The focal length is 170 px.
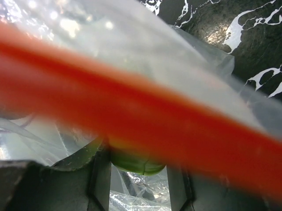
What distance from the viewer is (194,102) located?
168mm

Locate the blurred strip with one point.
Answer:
(145, 127)

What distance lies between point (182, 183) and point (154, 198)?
23.9 cm

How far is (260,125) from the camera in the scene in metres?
0.16

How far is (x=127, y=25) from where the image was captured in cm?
20.7

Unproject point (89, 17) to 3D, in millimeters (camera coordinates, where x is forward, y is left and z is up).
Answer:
(236, 73, 125)

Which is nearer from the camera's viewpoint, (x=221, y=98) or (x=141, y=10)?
(x=221, y=98)

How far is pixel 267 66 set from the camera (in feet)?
0.49

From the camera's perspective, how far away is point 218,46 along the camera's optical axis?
0.17m

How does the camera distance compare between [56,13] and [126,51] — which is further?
[56,13]

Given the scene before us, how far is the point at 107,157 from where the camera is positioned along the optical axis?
0.08 meters

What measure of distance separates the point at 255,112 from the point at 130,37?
158 millimetres

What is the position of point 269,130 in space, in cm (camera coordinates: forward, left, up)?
(16.0, -11.8, -2.2)

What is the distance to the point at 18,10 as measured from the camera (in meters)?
0.27

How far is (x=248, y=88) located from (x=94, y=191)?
16.4 centimetres

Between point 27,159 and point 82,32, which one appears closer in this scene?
point 82,32

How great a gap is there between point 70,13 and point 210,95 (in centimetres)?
23.4

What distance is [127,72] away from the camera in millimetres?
212
